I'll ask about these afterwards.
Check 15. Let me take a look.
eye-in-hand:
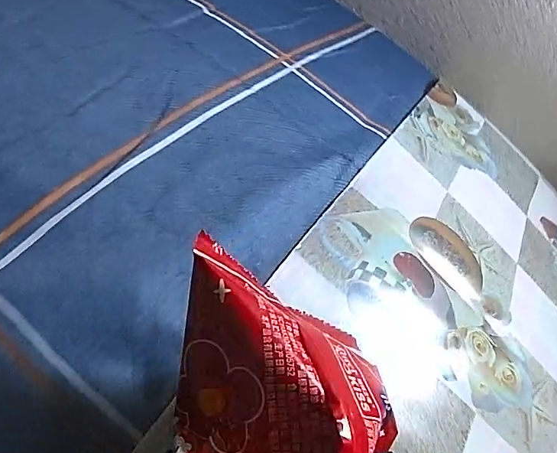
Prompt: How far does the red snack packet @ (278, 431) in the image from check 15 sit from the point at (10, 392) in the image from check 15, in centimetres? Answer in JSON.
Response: {"estimate_cm": 8.8}

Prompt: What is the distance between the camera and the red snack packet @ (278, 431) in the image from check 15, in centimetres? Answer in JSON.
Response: {"estimate_cm": 9.5}

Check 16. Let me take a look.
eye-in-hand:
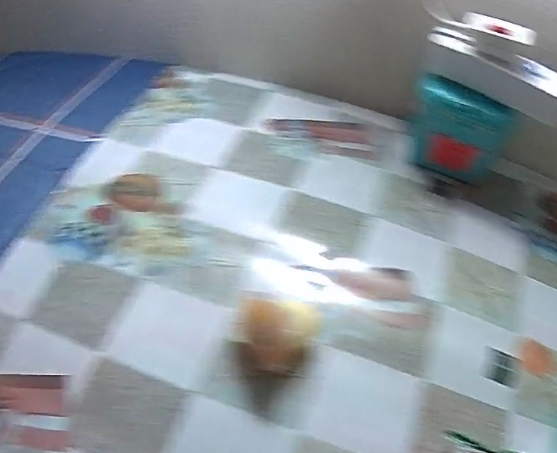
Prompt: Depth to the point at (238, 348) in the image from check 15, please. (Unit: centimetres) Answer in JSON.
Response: {"estimate_cm": 10.5}

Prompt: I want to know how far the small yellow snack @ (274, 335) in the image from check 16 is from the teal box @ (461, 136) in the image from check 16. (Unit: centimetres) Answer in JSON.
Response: {"estimate_cm": 23.5}

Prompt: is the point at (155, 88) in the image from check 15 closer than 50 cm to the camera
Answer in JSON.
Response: {"estimate": true}

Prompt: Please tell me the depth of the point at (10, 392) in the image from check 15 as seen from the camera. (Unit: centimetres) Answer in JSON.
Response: {"estimate_cm": 12.2}

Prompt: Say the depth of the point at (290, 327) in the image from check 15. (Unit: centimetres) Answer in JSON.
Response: {"estimate_cm": 10.8}

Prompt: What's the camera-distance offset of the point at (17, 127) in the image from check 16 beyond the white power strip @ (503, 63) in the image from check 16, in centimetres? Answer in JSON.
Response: {"estimate_cm": 9.7}

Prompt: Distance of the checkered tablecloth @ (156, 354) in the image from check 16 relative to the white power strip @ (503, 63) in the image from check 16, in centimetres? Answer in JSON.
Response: {"estimate_cm": 33.1}

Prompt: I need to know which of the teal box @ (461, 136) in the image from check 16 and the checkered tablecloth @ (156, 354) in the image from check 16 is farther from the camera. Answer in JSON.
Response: {"estimate": "teal box"}

